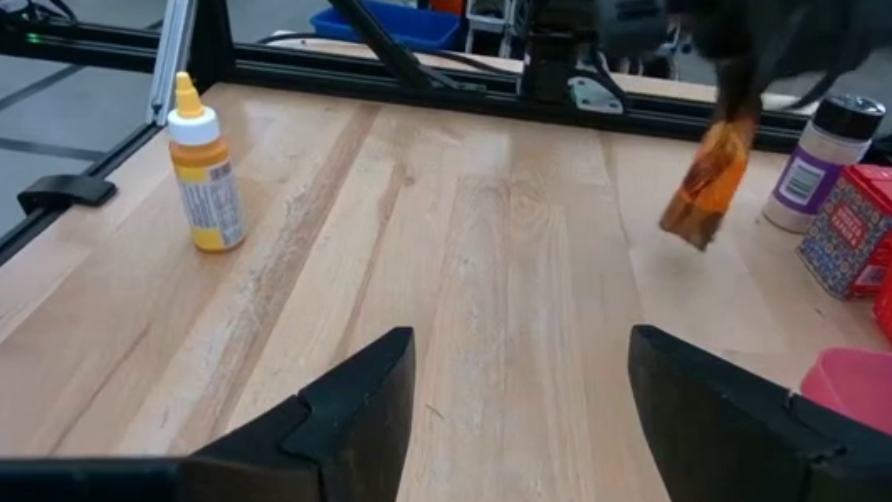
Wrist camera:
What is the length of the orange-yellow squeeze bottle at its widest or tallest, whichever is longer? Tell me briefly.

About 11.5 cm.

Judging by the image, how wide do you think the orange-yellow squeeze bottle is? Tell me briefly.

3.2 cm, roughly.

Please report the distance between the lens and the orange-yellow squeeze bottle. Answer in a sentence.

The camera is 32.7 cm from the orange-yellow squeeze bottle.

